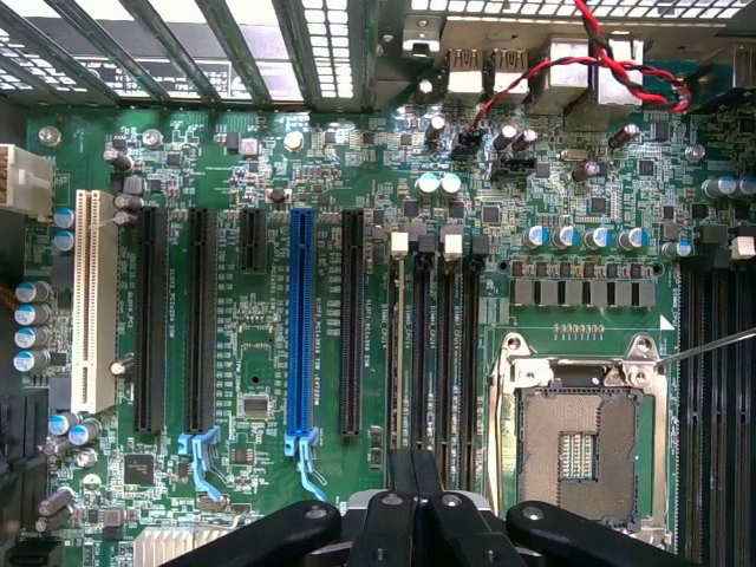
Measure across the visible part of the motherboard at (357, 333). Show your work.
Physical size ≈ 26.8 cm
Edges: (32, 338), (679, 329)
Size in pixels = √((679 - 32)² + (338 - 329)²) = 647 px
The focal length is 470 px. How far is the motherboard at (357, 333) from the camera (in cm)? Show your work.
Distance = focal length × physical size / size in pixels = 470 × 26.8 / 647 = 19.5 cm
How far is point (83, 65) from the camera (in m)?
0.16
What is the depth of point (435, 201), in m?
0.20
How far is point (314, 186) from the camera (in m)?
0.20
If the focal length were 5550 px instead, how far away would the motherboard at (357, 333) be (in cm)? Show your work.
Distance = focal length × physical size / size in pixels = 5550 × 26.8 / 647 = 229.9 cm
